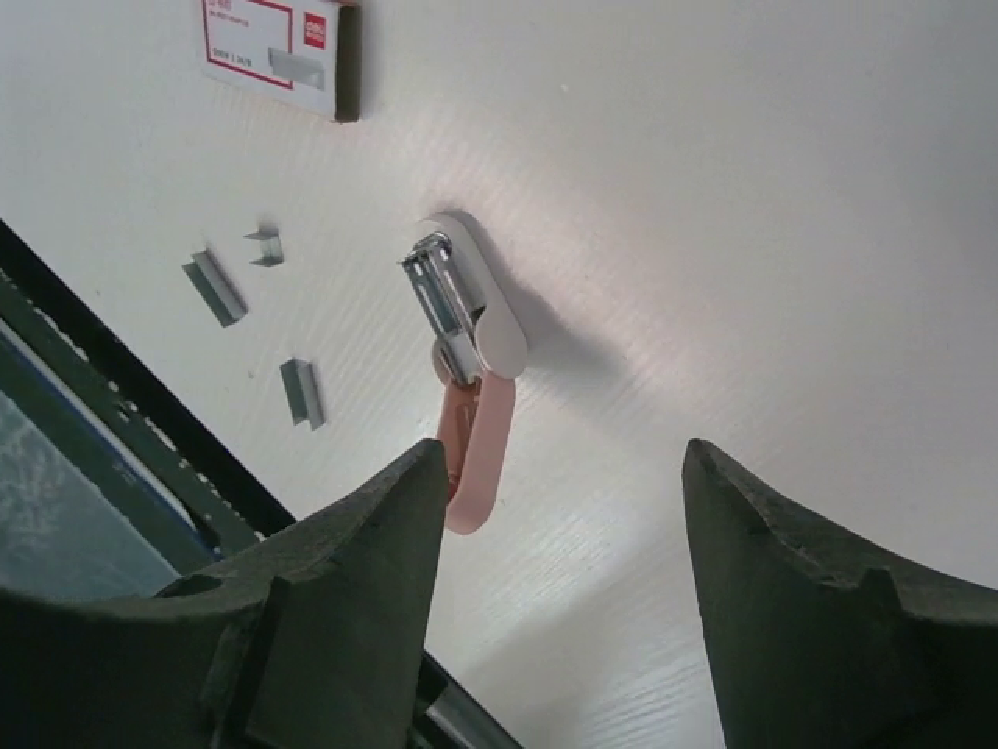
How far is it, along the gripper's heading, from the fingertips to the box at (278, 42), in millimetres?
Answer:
About 157 millimetres along the axis.
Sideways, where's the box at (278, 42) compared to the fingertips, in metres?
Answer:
0.100 metres to the left, roughly.
